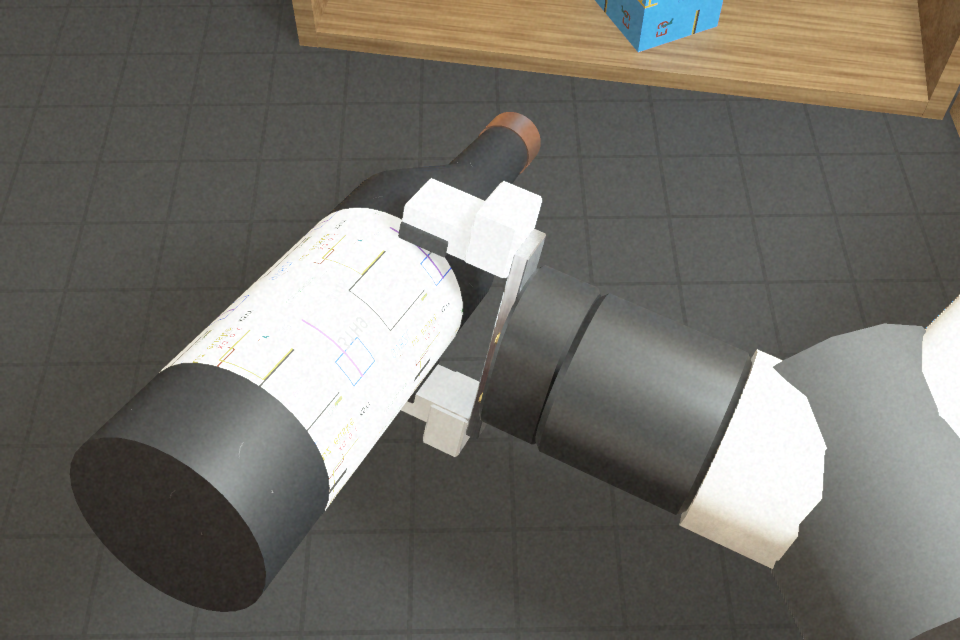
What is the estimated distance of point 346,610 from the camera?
52.9 cm

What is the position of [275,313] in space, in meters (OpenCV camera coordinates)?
(-0.073, -0.002, 0.376)

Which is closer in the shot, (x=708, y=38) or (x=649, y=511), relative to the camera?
(x=649, y=511)

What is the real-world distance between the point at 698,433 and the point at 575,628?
0.175 m

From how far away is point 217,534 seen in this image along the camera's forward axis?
1.097 feet

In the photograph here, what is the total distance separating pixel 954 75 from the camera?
27.50 inches

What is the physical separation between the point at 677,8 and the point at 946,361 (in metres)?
0.411

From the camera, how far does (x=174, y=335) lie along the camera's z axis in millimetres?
625

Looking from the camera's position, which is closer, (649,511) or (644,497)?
(644,497)

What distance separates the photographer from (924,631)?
1.133 feet

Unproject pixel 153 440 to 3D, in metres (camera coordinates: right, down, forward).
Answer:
(-0.100, 0.037, 0.324)

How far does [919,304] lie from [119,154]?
1.709 feet

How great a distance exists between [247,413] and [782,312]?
15.44 inches

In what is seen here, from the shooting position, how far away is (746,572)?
54.1 centimetres

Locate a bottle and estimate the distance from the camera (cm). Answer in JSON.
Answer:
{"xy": [287, 389], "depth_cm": 35.3}

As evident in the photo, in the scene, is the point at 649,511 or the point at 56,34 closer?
the point at 649,511

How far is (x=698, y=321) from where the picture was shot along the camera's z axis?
63.1 cm

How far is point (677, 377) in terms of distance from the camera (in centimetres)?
39.9
